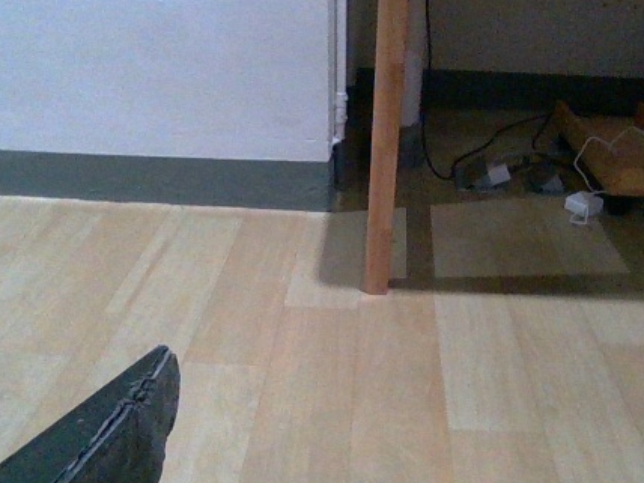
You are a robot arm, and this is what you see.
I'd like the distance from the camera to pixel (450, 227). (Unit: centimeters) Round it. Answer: Roughly 116 centimeters.
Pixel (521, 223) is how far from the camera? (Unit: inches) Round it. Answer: Roughly 46 inches.
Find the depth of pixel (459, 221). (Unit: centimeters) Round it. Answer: Roughly 118 centimeters.
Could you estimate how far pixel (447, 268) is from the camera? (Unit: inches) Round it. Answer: Roughly 41 inches.
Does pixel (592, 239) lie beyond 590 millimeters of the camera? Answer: Yes.
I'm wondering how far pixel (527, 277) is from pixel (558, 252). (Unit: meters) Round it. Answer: Roughly 0.12 meters.
